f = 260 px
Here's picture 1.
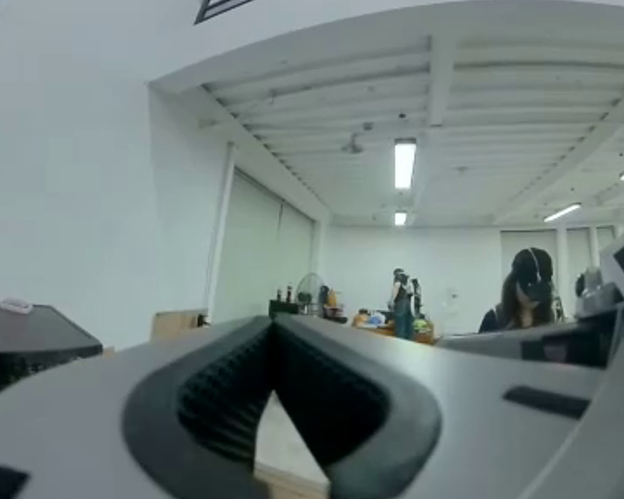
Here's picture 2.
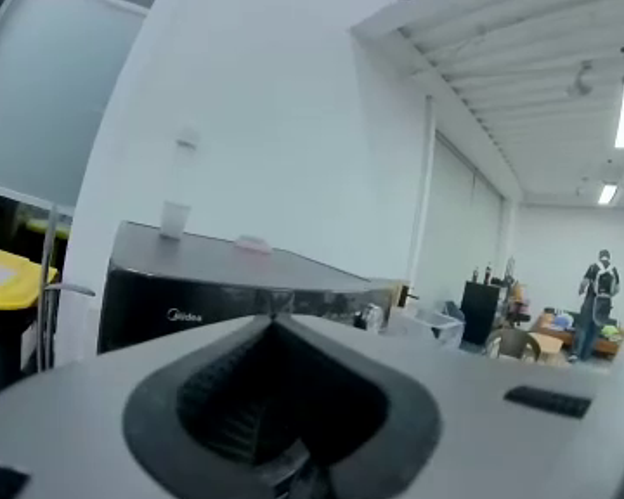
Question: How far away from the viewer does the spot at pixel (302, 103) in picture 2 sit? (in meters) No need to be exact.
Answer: 1.3 m

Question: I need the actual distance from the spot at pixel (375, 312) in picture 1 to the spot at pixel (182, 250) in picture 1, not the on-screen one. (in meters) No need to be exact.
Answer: 4.9 m

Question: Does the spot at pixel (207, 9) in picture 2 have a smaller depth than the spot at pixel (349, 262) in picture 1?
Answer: Yep

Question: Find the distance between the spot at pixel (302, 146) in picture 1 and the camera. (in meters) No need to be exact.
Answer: 2.8 m

